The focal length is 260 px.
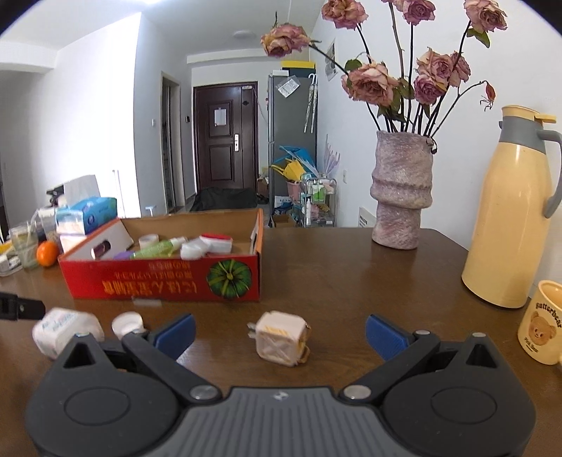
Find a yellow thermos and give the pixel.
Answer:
(511, 225)

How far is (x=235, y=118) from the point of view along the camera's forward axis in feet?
13.722

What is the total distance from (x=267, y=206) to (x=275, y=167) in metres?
0.736

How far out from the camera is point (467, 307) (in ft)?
1.025

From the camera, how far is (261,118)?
4.208 meters

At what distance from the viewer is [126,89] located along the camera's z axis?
1995mm

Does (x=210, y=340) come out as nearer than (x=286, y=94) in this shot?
Yes

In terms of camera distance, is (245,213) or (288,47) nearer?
(288,47)

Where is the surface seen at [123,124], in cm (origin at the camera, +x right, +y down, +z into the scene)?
(-169.0, -137.0, 215.6)

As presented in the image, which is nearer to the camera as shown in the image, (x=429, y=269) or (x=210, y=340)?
(x=210, y=340)

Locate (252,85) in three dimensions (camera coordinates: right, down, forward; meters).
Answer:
(-0.538, -2.976, 3.932)

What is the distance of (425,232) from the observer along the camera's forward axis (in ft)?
2.051

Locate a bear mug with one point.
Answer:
[543,323]

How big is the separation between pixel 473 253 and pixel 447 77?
29.9 centimetres

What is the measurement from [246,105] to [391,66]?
3.844 metres

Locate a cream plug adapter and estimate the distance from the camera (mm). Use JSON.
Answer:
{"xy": [281, 338], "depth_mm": 232}

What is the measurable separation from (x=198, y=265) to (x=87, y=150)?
120.97 inches

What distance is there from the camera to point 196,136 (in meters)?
4.260

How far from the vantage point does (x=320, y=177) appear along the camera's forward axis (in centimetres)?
218.9

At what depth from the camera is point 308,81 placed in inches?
98.99
